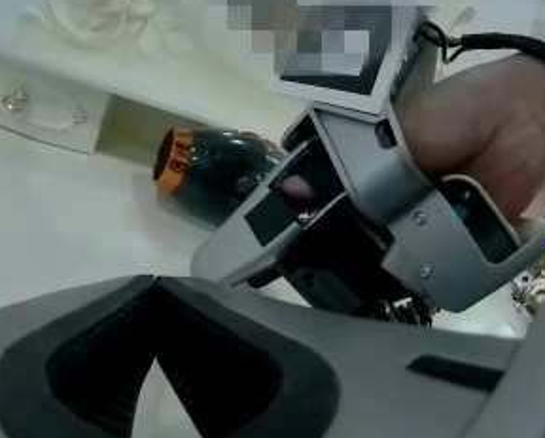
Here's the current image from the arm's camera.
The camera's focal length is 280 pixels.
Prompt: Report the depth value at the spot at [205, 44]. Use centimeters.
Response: 31.7

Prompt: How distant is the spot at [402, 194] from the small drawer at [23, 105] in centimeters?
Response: 30.4

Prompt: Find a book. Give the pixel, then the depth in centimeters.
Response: Book not found.

